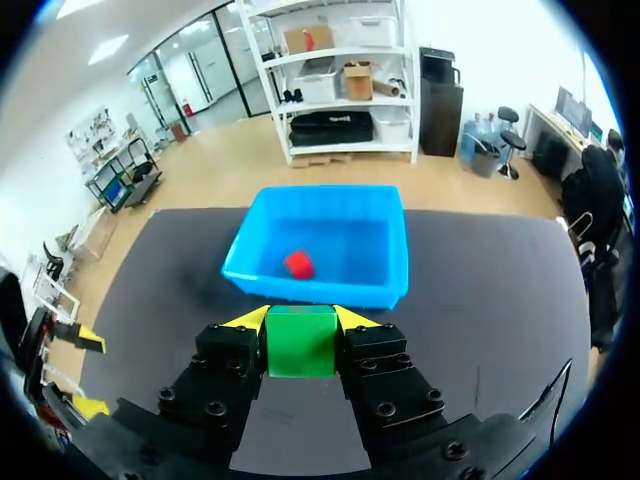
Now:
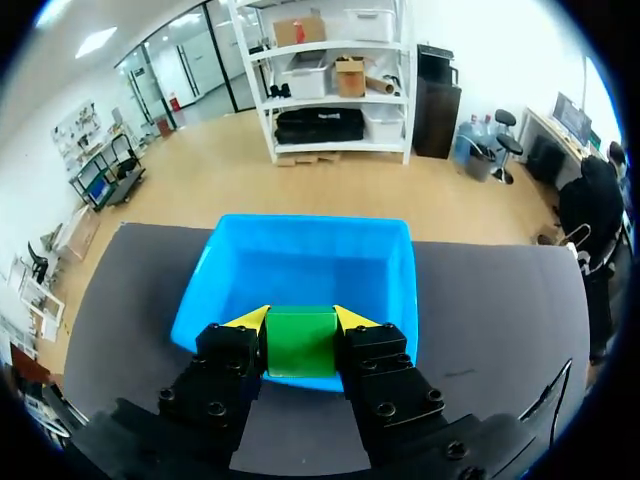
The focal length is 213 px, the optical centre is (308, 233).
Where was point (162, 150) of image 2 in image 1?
[178, 154]
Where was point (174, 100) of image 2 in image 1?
[186, 106]
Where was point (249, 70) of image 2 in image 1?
[263, 76]
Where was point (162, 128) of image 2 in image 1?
[176, 133]
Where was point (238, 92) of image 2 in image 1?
[251, 97]
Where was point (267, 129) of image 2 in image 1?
[282, 132]
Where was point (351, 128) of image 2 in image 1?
[361, 130]
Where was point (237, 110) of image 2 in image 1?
[250, 115]
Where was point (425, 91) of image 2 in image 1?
[429, 92]
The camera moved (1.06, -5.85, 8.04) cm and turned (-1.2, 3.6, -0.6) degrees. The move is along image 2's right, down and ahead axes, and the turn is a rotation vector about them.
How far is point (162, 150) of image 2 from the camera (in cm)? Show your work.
In image 1: (178, 154)
Lens distortion: too large to triangulate
Depth by eye ≈ 262.6 cm
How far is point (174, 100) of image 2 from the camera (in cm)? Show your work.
In image 1: (186, 106)
Lens distortion: too large to triangulate
Depth by eye ≈ 266.8 cm
